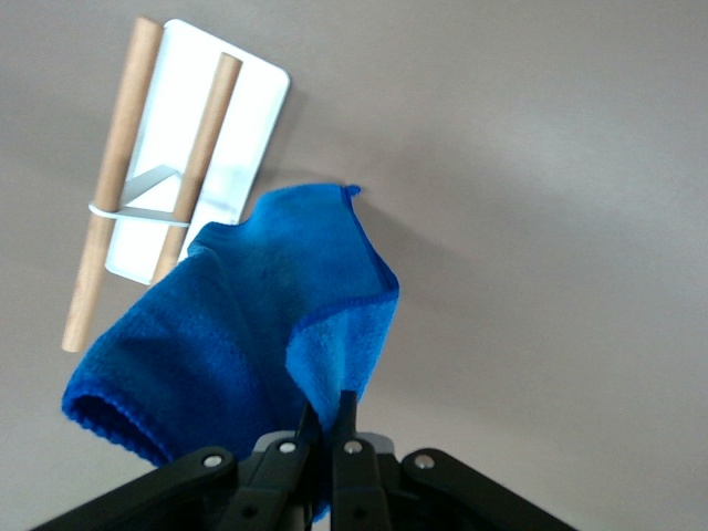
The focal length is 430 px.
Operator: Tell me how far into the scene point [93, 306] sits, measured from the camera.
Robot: About 316 millimeters
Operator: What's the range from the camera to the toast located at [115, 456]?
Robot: Toast not found
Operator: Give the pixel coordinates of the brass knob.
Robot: No brass knob in view
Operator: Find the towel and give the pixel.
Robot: [238, 331]
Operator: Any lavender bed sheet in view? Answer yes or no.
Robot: No
